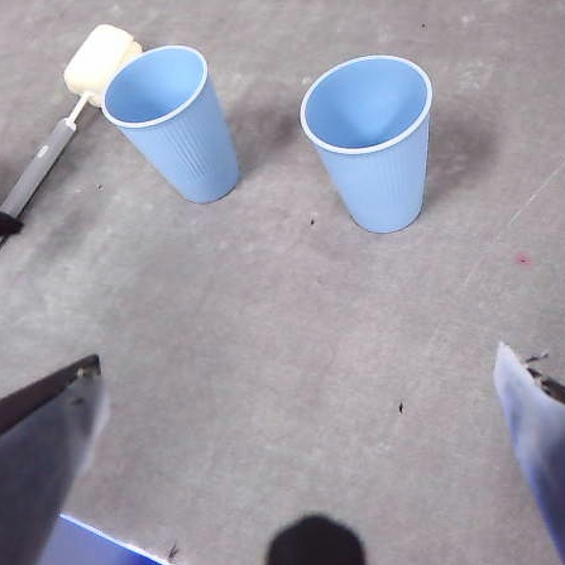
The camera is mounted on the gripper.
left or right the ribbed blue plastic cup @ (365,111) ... right
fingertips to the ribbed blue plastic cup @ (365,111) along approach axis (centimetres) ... 30
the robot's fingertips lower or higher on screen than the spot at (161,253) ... lower
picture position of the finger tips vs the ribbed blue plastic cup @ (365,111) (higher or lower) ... lower
